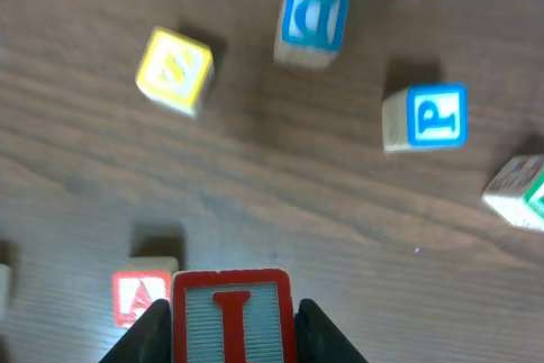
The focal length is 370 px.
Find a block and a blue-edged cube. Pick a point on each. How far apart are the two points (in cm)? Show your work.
Block: pixel (175, 71), depth ≈ 17.6 cm
Blue-edged cube: pixel (425, 109), depth ≈ 17.7 cm
Difference in the image plane ≈ 12.3 cm
Depth difference = 17.7 - 17.6 = 0.1 cm
Straight-line distance = √(difference in the image plane² + depth difference²) = √(12.3² + 0.1²) = 12.3 cm
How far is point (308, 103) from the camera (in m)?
0.206
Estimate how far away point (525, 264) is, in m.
0.213
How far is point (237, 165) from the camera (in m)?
0.209
